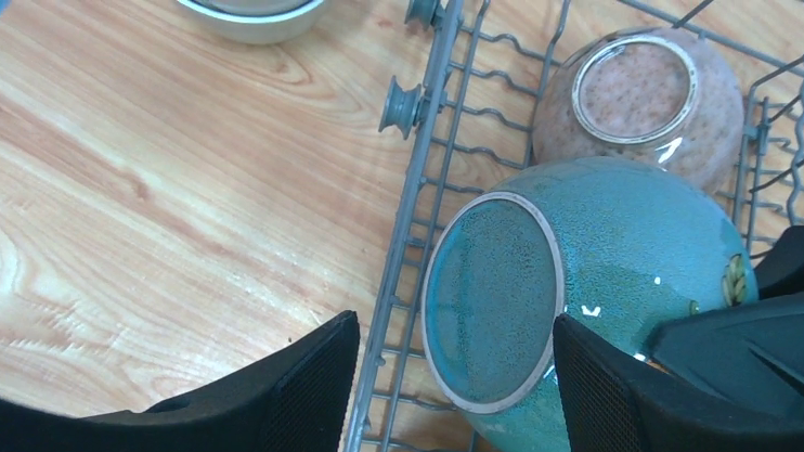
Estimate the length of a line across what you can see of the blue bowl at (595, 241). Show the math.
Actual size ~ 12.7 cm
Edge pixels: (457, 404), (682, 181)
Size in pixels = sqrt((682 - 457)**2 + (404 - 181)**2) = 317 px
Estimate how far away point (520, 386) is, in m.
0.17
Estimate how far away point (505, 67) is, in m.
0.34
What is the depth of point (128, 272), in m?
0.27
